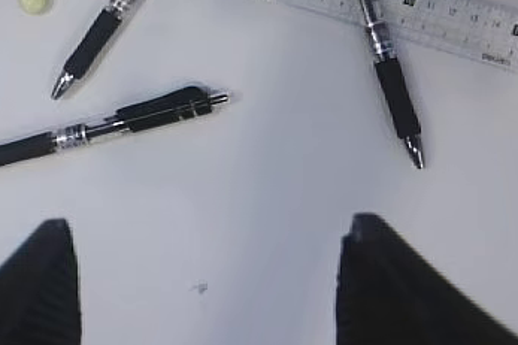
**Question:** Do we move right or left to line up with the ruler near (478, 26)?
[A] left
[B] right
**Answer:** [B] right

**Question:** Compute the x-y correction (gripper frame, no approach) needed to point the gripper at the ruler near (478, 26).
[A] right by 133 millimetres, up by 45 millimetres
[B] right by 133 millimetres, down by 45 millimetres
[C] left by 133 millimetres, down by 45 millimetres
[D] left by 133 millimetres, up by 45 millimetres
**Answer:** [B] right by 133 millimetres, down by 45 millimetres

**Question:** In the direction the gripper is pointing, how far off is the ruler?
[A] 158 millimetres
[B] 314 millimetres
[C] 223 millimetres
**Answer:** [C] 223 millimetres

